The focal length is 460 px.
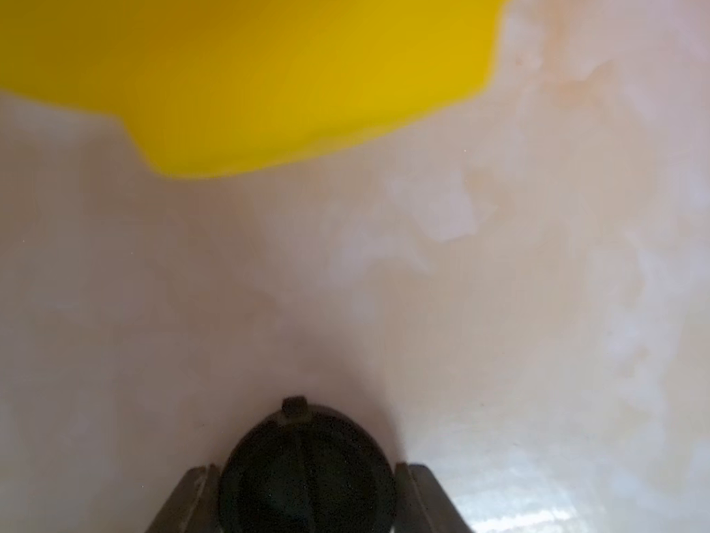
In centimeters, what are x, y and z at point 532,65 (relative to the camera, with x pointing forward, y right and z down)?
(10.4, 3.8, -4.2)

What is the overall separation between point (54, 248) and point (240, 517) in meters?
0.065

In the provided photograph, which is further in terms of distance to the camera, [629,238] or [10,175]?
[629,238]

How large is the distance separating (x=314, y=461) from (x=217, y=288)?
1.56 inches

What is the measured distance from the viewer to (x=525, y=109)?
104 mm

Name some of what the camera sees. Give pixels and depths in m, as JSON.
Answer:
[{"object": "small black round plug", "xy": [305, 510], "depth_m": 0.095}]

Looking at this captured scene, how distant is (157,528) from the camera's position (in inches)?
2.88

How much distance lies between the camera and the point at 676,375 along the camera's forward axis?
0.116 m

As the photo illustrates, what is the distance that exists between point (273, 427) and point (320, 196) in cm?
4.6

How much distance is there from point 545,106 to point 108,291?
0.102 m

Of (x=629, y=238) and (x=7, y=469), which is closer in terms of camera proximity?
(x=7, y=469)

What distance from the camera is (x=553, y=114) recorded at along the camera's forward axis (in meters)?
0.106

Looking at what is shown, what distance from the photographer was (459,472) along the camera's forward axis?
0.356ft

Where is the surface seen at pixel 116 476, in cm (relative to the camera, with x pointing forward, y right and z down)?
(9.5, -5.1, 4.2)

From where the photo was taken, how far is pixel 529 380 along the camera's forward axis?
110 mm

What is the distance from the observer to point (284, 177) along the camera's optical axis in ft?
0.316

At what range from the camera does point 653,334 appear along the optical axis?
0.114 meters
